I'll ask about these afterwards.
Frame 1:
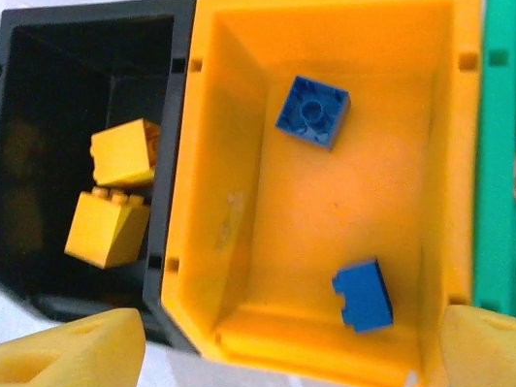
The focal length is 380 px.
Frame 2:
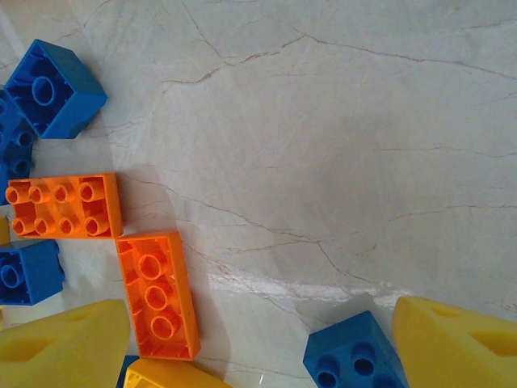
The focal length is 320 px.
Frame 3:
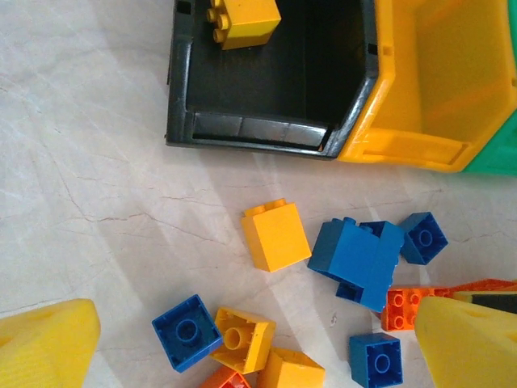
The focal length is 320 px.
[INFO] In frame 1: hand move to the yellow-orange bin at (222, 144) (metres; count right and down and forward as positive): [-0.032, -0.008, 0.108]
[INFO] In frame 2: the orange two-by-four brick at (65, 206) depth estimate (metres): 0.156
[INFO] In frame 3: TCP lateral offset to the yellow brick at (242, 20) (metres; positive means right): -0.008
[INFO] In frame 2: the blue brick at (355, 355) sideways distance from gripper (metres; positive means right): 0.037
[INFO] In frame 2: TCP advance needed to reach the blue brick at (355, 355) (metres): 0.012
